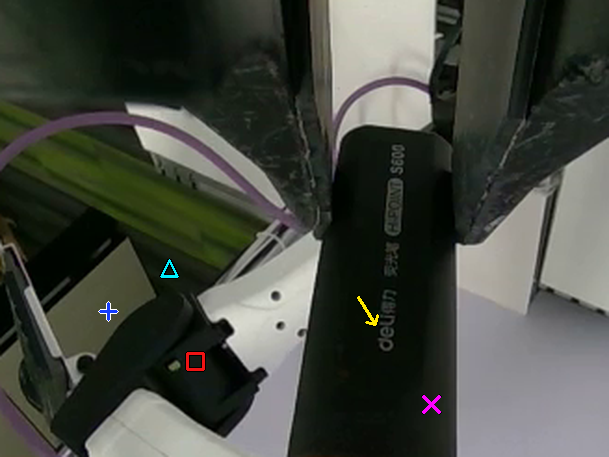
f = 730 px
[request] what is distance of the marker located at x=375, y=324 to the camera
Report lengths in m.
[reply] 0.12
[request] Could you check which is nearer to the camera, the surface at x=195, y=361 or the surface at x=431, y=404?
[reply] surface at x=431, y=404
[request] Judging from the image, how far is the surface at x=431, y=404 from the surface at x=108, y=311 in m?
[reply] 3.64
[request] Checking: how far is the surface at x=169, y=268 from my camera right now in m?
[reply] 3.58
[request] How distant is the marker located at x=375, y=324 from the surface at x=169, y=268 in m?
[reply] 3.52
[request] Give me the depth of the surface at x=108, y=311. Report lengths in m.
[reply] 3.61
